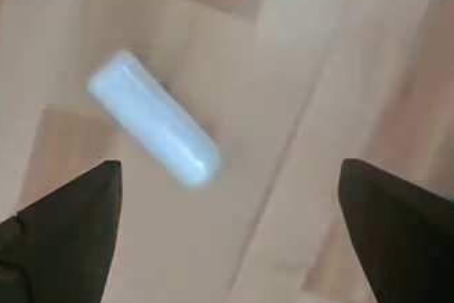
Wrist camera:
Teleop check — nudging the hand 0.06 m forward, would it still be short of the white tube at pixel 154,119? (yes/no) yes
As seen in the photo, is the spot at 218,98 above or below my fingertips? above
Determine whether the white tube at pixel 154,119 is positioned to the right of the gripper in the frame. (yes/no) no
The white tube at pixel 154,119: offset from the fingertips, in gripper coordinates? left: 0.028 m; down: 0.027 m; forward: 0.101 m
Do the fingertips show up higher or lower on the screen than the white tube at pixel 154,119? lower
